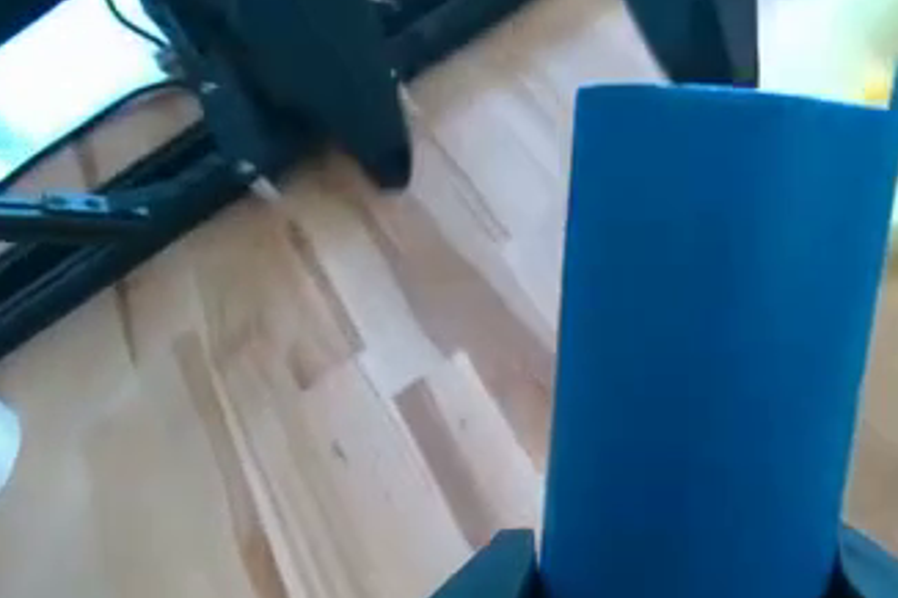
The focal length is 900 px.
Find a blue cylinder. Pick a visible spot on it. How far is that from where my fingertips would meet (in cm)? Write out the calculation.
Where the fingertips would meet: at (657, 564), depth: about 10.9 cm
Blue cylinder: at (731, 183), depth: about 7.7 cm
Forward = object depth - fingertip depth = 7.7 - 10.9 = -3.2 cm
Right of the fingertips: about 0.3 cm
Down from the fingertips: about -3.8 cm
Total distance = sqrt(forward^2 + right^2 + down^2) = sqrt((-3.2)^2 + 0.3^2 + (-3.8)^2) = 5.0 cm
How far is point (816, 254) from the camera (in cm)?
7.9
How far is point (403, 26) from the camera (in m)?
0.611
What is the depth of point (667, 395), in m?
0.081
